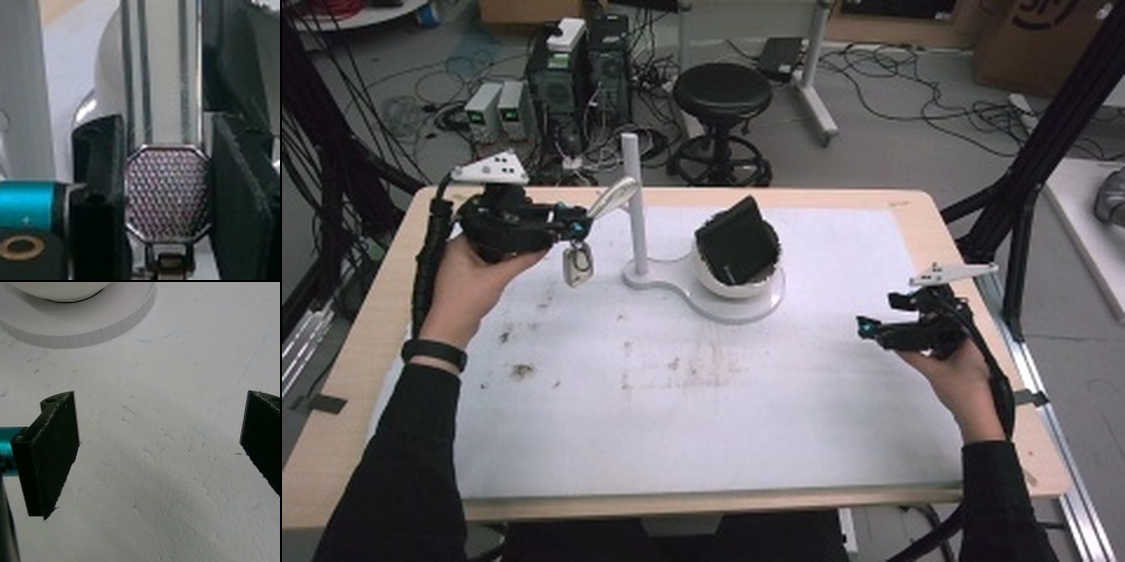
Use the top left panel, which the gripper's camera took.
Is distance camera to the surface at (85, 90) smaller than 70 centimeters? Return a boolean.
true
depth from camera for the chrome keychain at (166, 108)
11.5 centimeters
distance camera the surface at (247, 207)
8.6 centimeters
I'd like the distance from the camera to the surface at (3, 105).
19.4 centimeters
Where along the depth axis is the surface at (197, 209), counting from the camera?
10.8 centimeters
